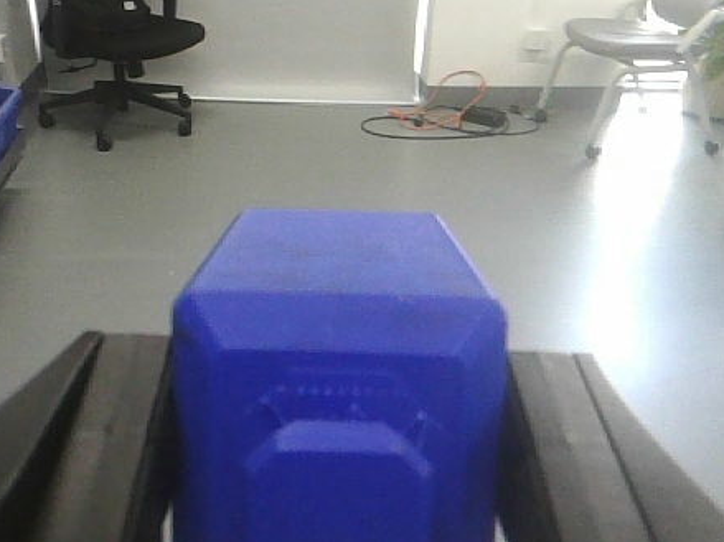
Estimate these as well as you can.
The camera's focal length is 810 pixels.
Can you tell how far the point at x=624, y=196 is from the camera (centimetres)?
278
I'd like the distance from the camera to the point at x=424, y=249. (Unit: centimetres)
12
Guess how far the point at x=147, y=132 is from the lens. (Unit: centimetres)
314
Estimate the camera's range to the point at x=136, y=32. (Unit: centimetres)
301
